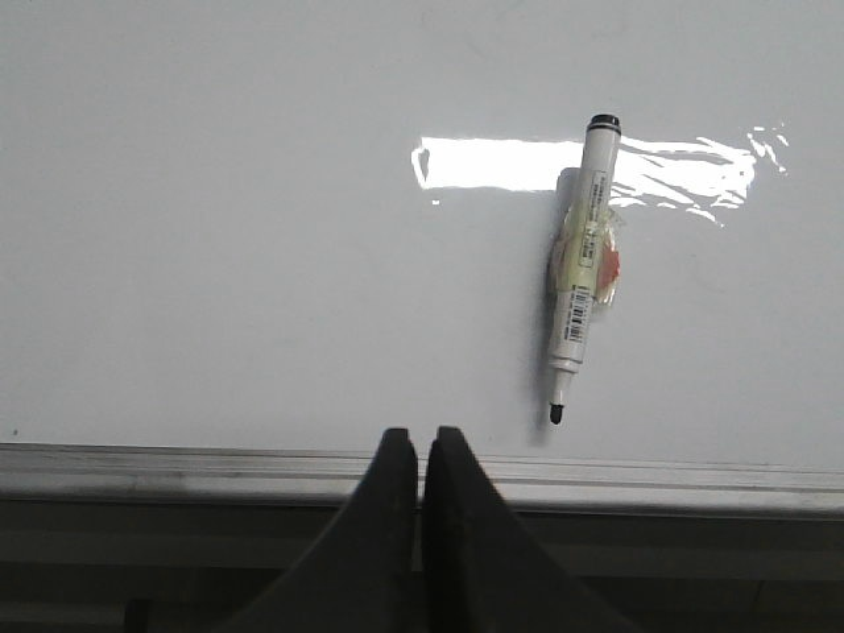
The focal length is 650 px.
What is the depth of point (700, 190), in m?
0.320
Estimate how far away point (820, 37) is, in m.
0.351
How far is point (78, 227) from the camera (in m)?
0.290
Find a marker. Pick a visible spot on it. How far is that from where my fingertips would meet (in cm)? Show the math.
Where the fingertips would meet: pixel (420, 475), depth ≈ 11.6 cm
Marker: pixel (575, 276), depth ≈ 28.0 cm
Forward = object depth - fingertip depth = 28.0 - 11.6 = 16.4 cm
Right of the fingertips ≈ 6.6 cm
Down from the fingertips ≈ -3.9 cm
Distance = sqrt(forward^2 + right^2 + down^2) = sqrt(16.4^2 + 6.6^2 + (-3.9)^2) = 18.1 cm
